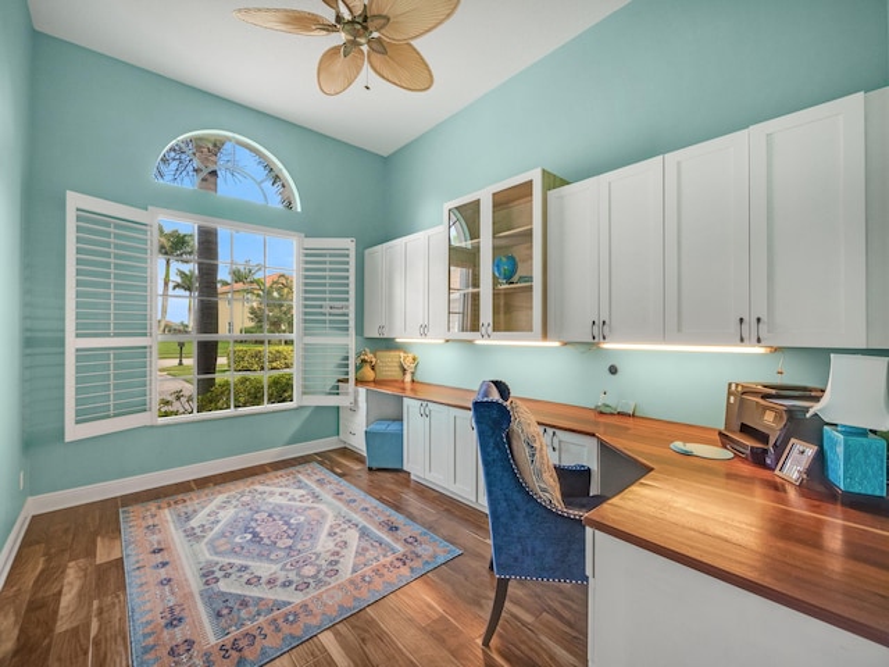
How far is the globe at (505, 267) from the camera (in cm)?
290.0
